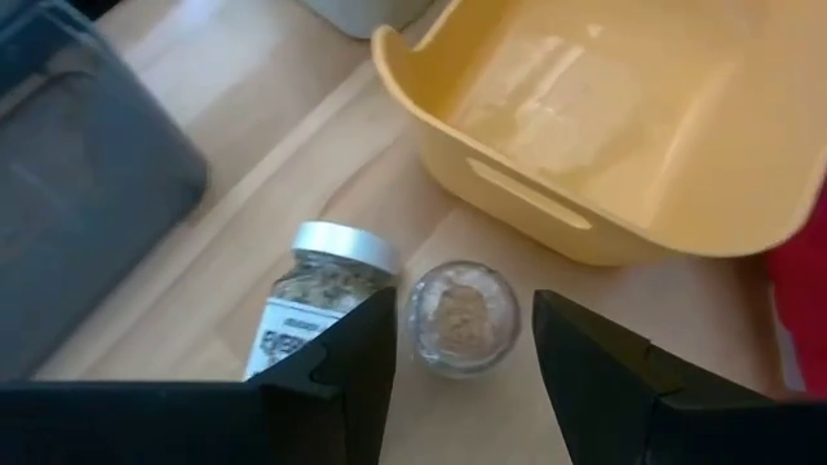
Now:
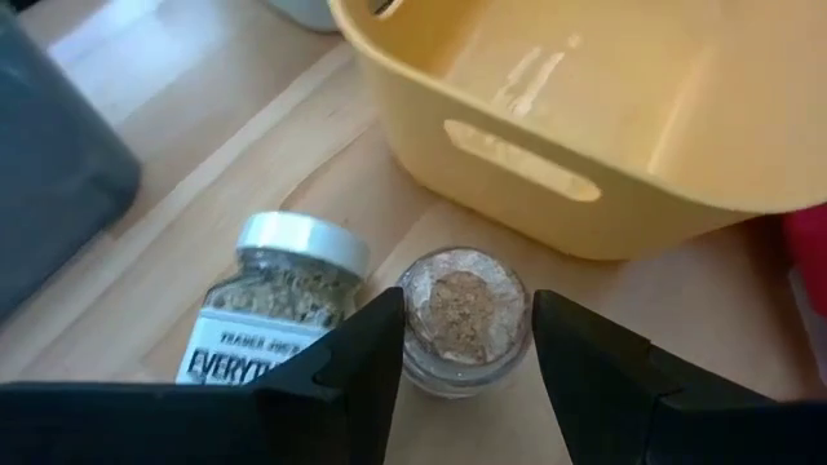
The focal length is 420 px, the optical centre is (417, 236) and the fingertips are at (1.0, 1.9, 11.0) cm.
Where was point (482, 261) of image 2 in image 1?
[481, 279]
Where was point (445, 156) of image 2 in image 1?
[466, 177]
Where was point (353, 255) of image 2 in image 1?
[385, 257]
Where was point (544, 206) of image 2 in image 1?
[549, 224]
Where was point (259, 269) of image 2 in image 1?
[311, 267]
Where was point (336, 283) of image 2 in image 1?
[372, 280]
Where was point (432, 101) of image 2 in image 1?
[456, 145]
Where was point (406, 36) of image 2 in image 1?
[435, 66]
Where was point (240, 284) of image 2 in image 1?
[297, 279]
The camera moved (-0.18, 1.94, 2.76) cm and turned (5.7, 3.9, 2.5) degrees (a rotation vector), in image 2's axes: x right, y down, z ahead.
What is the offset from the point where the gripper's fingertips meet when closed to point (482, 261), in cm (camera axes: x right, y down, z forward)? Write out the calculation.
Same point in image 1: (481, 279)
Lens distortion: small
Without the rotation = (481, 279) rotated by (-5.7, -3.9, -2.5) degrees = (455, 319)
Parallax in y = 319 - 261 = 58 px
Pixels from centre = 319 - 236 = 83 px
Depth = (focal length * move down - pixels from centre * move ahead) / parallax = (420 * 1.94 - 83 * 2.76) / 58 = (814.8 - 229.08) / 58 = 585.72 / 58 = 10.1 cm
Right of the camera = (x - centre x) * depth / focal length = (482 - 417) * 10.1 / 420 = 1.6 cm
Down from the camera = (y - centre y) * depth / focal length = (261 - 236) * 10.1 / 420 = 0.6 cm
From the fingertips = (right, down, depth) - fingertips = (1.6, 0.6, 10.1) - (1.0, 1.9, 11.0) = (0.6, -1.3, -0.9) cm
Between the fingers? maybe
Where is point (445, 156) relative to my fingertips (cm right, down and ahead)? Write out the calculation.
Same point in image 1: (466, 177)
Lens distortion: small
Without the rotation = (466, 177) rotated by (-5.7, -3.9, -2.5) degrees = (435, 218)
Parallax in y = 218 - 156 = 62 px
Pixels from centre = 218 - 236 = -18 px
Depth = (focal length * move down - pixels from centre * move ahead) / parallax = (420 * 1.94 - (-18) * 2.76) / 62 = (814.8 - (-49.68)) / 62 = 864.48 / 62 = 13.9 cm
Right of the camera = (x - centre x) * depth / focal length = (445 - 417) * 13.9 / 420 = 0.9 cm
Down from the camera = (y - centre y) * depth / focal length = (156 - 236) * 13.9 / 420 = -2.6 cm
From the fingertips = (right, down, depth) - fingertips = (0.9, -2.6, 13.9) - (1.0, 1.9, 11.0) = (-0.1, -4.5, 2.9) cm
Between the fingers? no
